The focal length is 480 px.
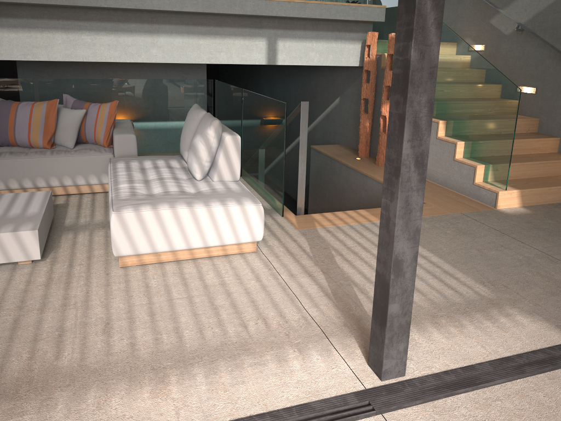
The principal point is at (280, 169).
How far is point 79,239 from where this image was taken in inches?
140

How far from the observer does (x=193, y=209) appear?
3152mm

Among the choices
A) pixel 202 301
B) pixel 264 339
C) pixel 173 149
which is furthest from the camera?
pixel 173 149

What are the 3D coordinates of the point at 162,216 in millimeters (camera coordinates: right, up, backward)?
(-749, -296, -3085)

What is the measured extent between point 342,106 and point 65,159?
4278 millimetres

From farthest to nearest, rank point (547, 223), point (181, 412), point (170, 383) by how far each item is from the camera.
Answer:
point (547, 223) > point (170, 383) > point (181, 412)

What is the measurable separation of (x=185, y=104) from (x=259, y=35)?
53.1 inches

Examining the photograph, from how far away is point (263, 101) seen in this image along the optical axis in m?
4.50

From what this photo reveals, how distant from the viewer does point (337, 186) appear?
6.51 m

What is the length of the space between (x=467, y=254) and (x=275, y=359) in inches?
74.3

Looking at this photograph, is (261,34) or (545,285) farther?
(261,34)

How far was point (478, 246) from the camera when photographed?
3.65m

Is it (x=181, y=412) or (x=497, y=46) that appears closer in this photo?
(x=181, y=412)

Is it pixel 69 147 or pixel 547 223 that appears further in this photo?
pixel 69 147

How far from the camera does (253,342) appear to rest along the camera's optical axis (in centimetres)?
238

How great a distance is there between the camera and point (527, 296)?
2.92 meters

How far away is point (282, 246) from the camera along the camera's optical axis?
355 centimetres

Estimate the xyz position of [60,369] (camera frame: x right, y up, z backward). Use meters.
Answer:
(-0.98, -0.89, -2.15)

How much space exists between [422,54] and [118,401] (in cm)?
182

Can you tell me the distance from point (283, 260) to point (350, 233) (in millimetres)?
766

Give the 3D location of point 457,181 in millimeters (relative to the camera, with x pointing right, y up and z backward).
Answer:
(1846, -124, -5059)

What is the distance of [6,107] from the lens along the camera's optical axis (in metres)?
4.67

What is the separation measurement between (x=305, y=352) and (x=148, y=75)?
5831 mm
